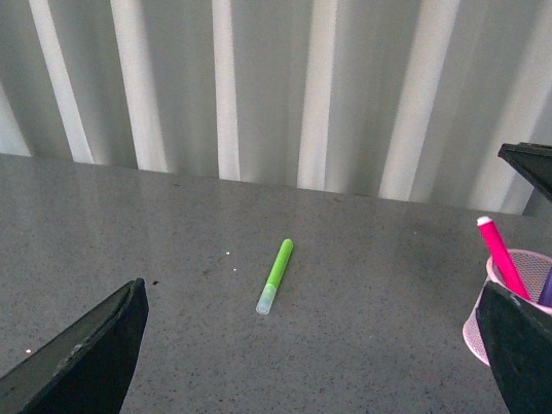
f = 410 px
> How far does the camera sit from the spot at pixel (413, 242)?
600 mm.
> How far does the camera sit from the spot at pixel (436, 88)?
592 mm.
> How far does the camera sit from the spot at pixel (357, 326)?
455 mm.
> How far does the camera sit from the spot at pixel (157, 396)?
370 mm.
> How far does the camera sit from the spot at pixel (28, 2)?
640 mm.
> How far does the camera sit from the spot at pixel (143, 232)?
591 mm.
